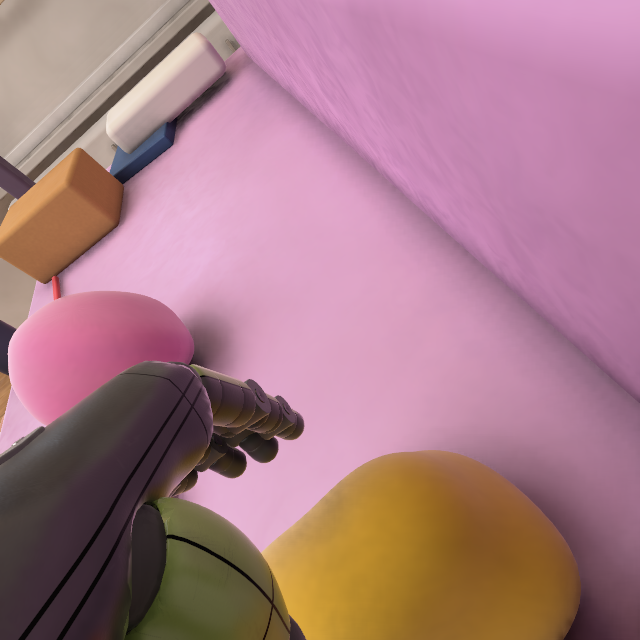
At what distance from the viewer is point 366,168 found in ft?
1.785

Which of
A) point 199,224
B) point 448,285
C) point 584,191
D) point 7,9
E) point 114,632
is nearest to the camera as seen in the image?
point 114,632

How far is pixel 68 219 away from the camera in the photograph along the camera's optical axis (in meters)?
0.872

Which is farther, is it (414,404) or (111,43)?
(111,43)

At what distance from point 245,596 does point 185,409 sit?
4.6 centimetres

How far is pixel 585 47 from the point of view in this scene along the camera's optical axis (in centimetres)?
11.7

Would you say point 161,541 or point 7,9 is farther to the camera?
point 7,9

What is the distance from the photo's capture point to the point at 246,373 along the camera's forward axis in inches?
18.23

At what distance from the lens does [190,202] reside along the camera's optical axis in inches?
30.61

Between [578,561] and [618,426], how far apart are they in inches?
3.04

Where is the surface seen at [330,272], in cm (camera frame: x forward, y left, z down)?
(47.7, -1.1, -4.9)

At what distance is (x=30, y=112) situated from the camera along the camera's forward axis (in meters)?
2.446

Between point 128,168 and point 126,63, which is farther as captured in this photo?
point 126,63

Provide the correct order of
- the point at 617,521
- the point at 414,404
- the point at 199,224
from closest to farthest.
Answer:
the point at 617,521 → the point at 414,404 → the point at 199,224

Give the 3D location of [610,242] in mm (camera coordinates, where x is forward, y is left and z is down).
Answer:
(168, -105, -28)

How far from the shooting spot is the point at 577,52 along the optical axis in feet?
0.395

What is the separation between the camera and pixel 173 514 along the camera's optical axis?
9.1cm

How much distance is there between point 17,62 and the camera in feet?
7.560

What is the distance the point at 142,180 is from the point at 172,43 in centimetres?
193.3

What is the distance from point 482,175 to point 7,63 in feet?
9.469

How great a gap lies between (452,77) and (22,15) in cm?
283.7

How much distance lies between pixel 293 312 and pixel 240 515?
0.648ft

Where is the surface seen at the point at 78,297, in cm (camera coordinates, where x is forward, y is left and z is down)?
(44.8, 23.4, -2.2)
